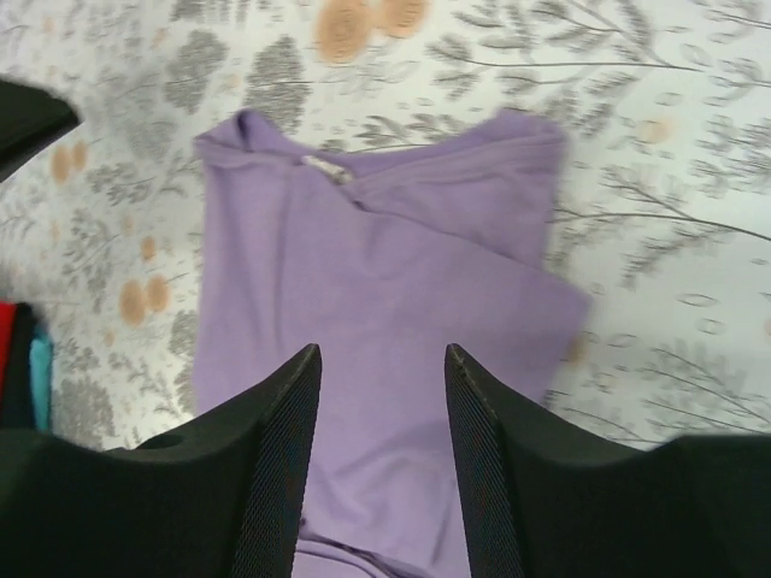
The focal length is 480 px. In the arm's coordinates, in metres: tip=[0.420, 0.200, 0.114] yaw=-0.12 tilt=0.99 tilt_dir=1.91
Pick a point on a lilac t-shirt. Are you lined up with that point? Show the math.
Lilac t-shirt: pixel (381, 258)
Going straight down, the gripper lands at: (493, 330)
Error right in the image ≈ -0.062 m
Error up in the image ≈ 0.036 m
Image right, in the arm's axes = (cos(yaw), sin(yaw)) = (cos(-0.12), sin(-0.12)) = (0.993, -0.120)
Image up, in the arm's axes = (-sin(yaw), cos(yaw)) = (0.120, 0.993)
Move = error right × image right + error up × image up = -0.062 × (0.993, -0.120) + 0.036 × (0.120, 0.993) = (-0.057, 0.043) m
Goal = tip + move = (0.420, 0.200) + (-0.057, 0.043) = (0.363, 0.243) m
Distance to move = √((-0.057)² + 0.043²) = 0.071 m
Lined up (within 0.02 m)? 0.071 ≥ 0.02, so no
